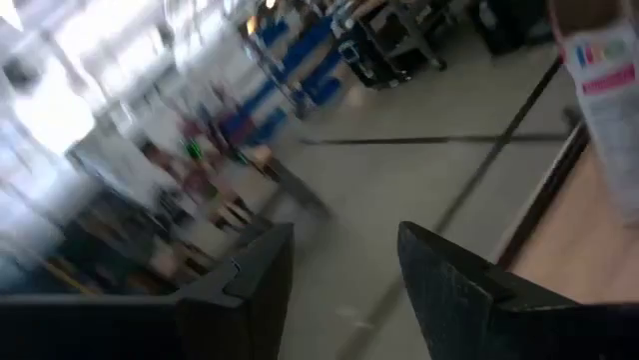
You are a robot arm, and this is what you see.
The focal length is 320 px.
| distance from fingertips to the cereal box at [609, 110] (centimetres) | 42.9 |
